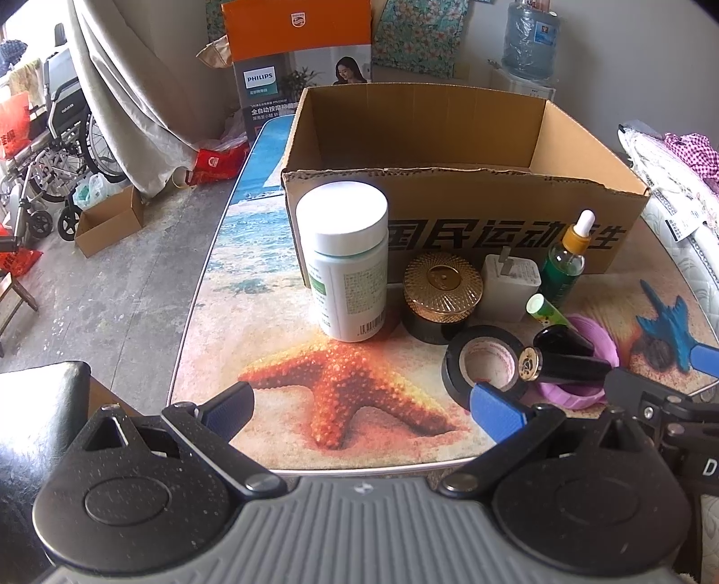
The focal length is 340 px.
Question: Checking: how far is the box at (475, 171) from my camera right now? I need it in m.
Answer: About 0.204 meters.

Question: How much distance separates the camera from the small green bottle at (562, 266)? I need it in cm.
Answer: Roughly 23.7 centimeters from the viewpoint.

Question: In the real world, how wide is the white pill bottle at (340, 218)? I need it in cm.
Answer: Looks like 5.1 centimeters.

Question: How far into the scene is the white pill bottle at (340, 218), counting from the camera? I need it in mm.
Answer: About 183 millimeters from the camera.

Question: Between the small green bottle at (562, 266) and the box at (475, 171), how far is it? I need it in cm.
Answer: About 11.0 centimeters, straight-line.

